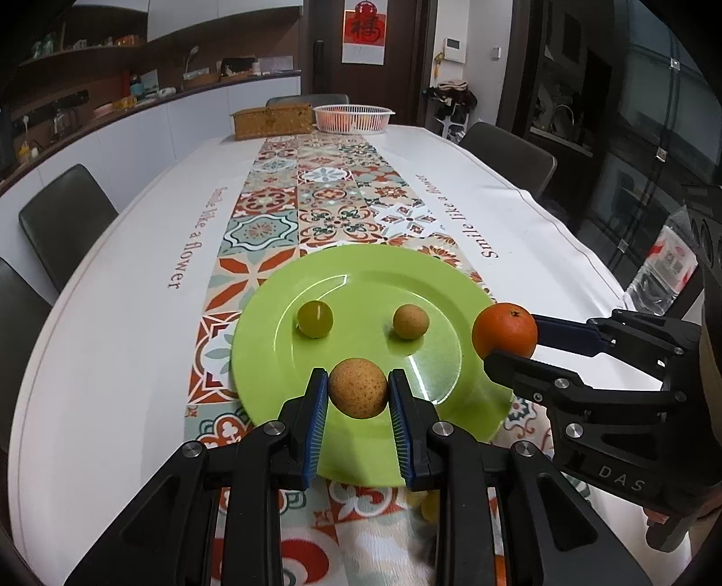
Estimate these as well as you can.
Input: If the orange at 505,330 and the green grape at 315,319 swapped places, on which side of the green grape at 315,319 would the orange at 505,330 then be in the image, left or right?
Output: Left.
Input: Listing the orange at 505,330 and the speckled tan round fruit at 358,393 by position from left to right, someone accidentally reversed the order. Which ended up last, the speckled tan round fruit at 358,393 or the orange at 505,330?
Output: The speckled tan round fruit.
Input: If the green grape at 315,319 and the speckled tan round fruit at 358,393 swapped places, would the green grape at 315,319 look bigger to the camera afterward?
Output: Yes.
